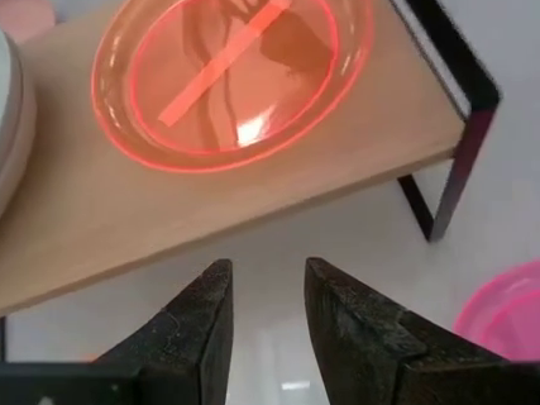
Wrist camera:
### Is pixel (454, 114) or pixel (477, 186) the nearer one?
pixel (454, 114)

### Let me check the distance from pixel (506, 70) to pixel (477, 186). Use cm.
10.5 cm

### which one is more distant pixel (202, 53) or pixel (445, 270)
pixel (445, 270)

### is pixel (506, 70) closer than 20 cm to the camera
no

